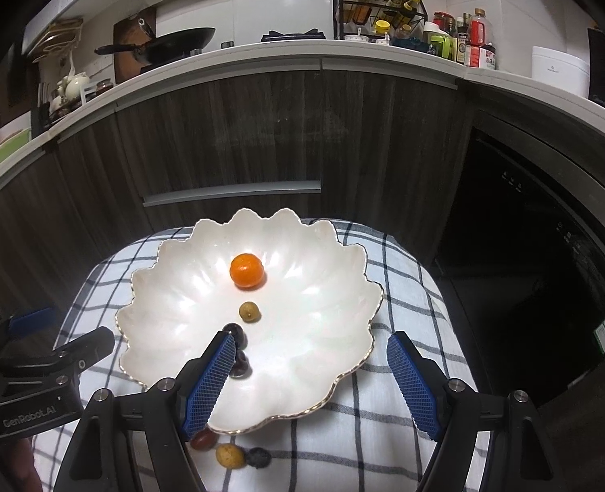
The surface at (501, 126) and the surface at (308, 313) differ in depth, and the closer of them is the surface at (308, 313).
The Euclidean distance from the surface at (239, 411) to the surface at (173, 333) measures 5.2 inches.
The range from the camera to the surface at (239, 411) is 7.2 inches.
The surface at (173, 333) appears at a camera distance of 10.1 inches.
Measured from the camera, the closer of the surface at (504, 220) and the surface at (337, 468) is the surface at (337, 468).
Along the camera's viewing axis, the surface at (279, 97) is 20.7 inches out.
